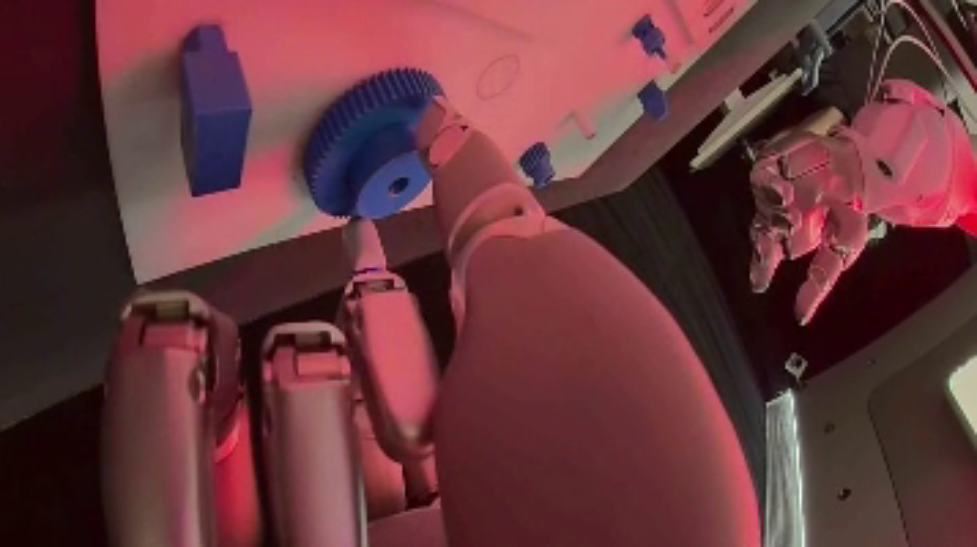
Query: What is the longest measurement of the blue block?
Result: Somewhere around 3.1 centimetres.
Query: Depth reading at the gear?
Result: Depth: 11.9 centimetres.
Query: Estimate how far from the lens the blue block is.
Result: Depth: 5.8 centimetres.
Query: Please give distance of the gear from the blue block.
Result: approx 6.5 centimetres
